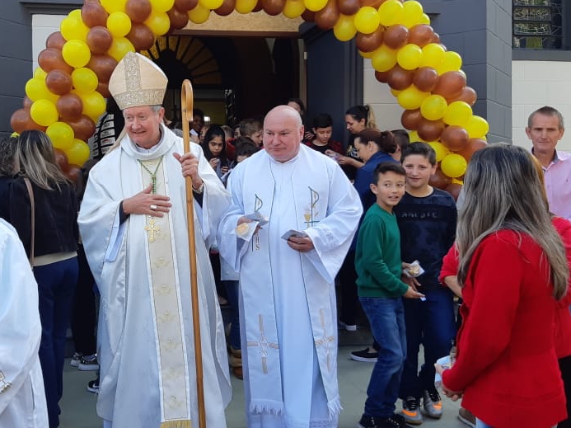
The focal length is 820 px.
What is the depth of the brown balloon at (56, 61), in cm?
624.6
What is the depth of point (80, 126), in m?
6.301
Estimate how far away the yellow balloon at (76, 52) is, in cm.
616.0
